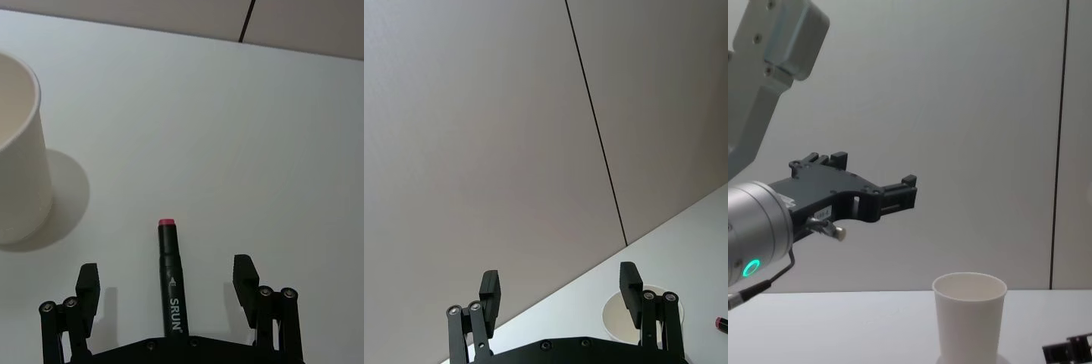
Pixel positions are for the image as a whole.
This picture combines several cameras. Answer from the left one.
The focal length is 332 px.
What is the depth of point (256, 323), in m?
0.140
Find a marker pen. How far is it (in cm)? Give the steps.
Location: (170, 261)
Endpoints: (160, 279), (183, 277)
Size in pixels = √((183 - 160)² + (279 - 277)²) = 23 px
Actual size ≈ 1.5 cm
Distance = focal length · actual size / size in pixels = 332 · 1.5 / 23 = 21.7 cm
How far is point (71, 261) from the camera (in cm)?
24.8
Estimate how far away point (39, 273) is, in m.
0.244
